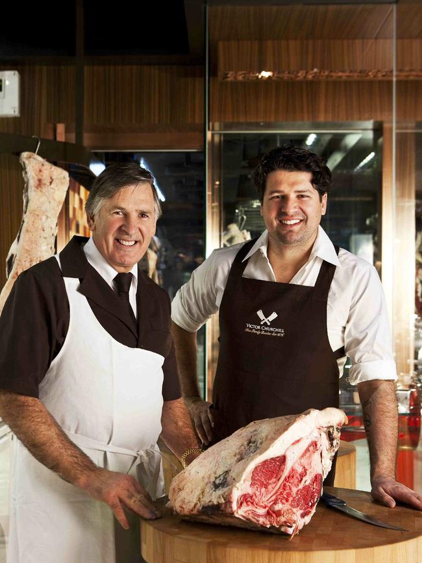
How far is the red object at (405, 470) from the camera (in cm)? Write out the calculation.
Edge pixels: (409, 447), (408, 487)
Real span ≈ 19.5 cm
Apparent span = √((409 − 408)² + (487 − 447)²) = 40 px
Focal length ≈ 660 px
Distance = focal length × real span / apparent span = 660 × 19.5 / 40 = 321.8 cm
